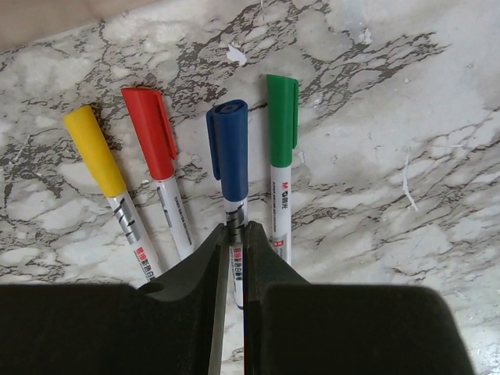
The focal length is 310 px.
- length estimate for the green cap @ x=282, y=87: 40 mm
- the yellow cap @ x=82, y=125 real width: 12 mm
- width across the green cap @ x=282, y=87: 13 mm
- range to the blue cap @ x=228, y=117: 97 mm
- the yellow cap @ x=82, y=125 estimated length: 41 mm
